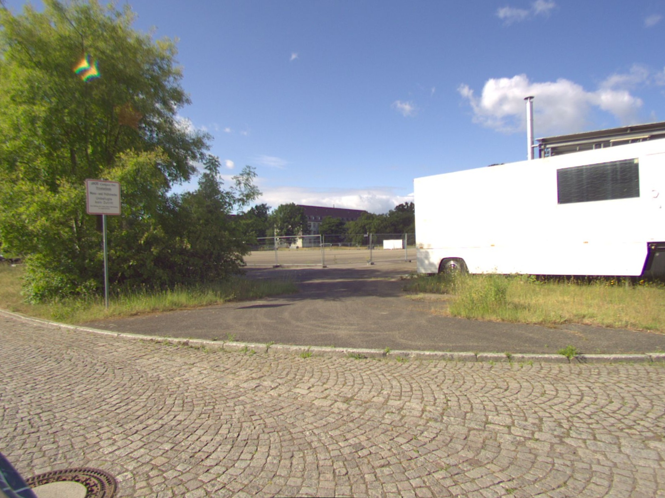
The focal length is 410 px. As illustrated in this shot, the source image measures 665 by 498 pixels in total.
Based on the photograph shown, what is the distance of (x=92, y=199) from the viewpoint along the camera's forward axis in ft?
29.2

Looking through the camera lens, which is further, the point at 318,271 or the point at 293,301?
the point at 318,271

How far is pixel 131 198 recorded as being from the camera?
37.8ft

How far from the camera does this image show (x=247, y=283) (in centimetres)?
1315

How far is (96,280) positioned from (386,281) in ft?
34.6

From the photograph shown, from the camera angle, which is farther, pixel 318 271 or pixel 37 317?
pixel 318 271

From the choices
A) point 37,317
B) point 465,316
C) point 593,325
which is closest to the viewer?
point 593,325

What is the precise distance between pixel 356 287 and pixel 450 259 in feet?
10.8

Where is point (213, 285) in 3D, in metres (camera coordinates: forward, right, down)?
(11.98, -3.48, 1.04)

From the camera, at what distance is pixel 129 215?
10.9m

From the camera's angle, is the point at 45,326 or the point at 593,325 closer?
the point at 593,325

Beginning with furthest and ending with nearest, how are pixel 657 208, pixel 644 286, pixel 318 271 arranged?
pixel 318 271 > pixel 644 286 > pixel 657 208

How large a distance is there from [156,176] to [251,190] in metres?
3.50

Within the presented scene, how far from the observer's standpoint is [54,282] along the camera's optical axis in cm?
987

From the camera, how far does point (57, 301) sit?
32.5ft

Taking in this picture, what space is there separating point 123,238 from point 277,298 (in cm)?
442

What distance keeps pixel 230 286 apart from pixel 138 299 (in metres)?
2.62

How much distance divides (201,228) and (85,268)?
4072 mm

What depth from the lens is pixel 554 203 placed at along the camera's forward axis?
39.0 ft

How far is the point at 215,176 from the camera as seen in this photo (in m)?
12.9

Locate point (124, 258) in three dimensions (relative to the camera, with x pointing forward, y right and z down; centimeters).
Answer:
(1084, -555, 25)

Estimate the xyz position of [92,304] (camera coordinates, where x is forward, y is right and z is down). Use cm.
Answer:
(981, -580, 131)

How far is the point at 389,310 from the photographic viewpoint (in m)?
9.34
